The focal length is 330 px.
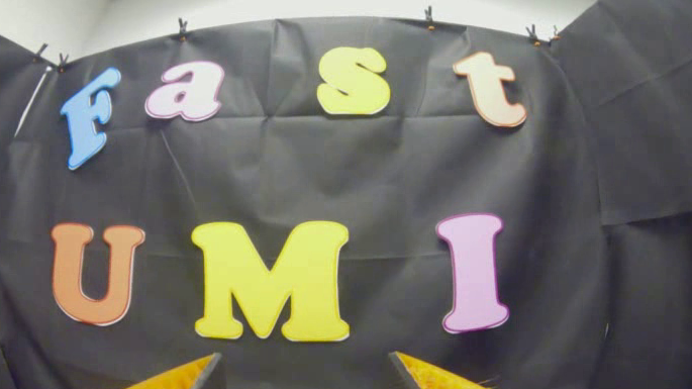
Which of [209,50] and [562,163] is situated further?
[209,50]

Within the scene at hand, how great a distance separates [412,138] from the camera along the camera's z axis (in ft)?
2.69

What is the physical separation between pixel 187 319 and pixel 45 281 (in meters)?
0.51

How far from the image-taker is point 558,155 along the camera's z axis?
796 millimetres

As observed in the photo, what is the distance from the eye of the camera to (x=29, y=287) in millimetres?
613

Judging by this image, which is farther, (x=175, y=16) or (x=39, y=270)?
(x=175, y=16)

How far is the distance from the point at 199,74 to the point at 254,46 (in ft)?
0.65

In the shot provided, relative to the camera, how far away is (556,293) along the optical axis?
69.6cm

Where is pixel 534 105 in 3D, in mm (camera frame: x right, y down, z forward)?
(569, -320, 853)

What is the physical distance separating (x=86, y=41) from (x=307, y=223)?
1.81 meters

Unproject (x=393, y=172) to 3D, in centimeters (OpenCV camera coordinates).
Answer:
(11.4, -6.3, 78.5)

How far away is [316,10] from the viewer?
3.774 ft

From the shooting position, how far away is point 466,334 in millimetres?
649

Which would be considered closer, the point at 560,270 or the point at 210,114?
the point at 560,270

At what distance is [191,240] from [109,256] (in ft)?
0.84

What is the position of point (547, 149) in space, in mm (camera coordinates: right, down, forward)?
(561, -163, 799)

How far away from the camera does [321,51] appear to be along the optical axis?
940mm

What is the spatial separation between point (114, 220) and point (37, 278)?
361mm

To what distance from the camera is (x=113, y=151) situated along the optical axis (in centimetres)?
81.0

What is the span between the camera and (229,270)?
0.68 m

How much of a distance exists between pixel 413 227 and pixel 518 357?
46.3cm
